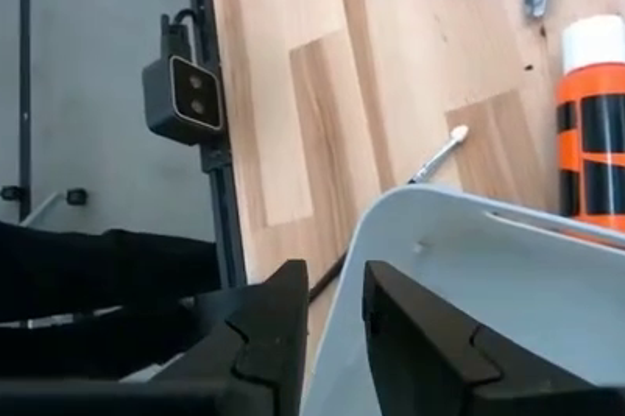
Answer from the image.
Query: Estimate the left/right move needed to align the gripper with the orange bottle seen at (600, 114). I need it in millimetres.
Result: For the orange bottle seen at (600, 114): 118 millimetres right.
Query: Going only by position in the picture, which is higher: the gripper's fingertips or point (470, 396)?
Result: In the picture, the gripper's fingertips appear higher than point (470, 396).
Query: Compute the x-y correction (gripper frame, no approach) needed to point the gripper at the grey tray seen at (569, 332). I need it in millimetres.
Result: Aligning the claw with the grey tray seen at (569, 332) in the end effector's frame takes 116 millimetres right and 82 millimetres down.
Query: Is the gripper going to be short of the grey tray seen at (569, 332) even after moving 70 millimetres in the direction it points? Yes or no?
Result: yes
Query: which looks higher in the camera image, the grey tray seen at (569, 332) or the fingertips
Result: The fingertips are higher in the camera image.
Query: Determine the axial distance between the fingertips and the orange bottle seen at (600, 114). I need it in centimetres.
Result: The orange bottle seen at (600, 114) is 11.1 centimetres ahead.
